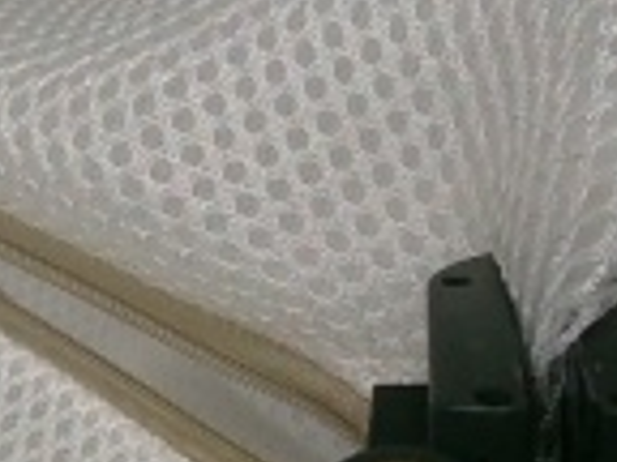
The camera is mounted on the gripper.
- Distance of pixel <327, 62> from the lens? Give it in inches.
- 4.4 inches.
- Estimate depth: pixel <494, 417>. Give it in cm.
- 7.6 centimetres.
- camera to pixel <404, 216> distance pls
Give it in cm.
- 10.9 centimetres.
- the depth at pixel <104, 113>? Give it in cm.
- 12.5 centimetres.
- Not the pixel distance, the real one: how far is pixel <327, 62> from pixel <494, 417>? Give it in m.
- 0.053 metres.
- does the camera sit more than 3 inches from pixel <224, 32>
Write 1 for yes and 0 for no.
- 1
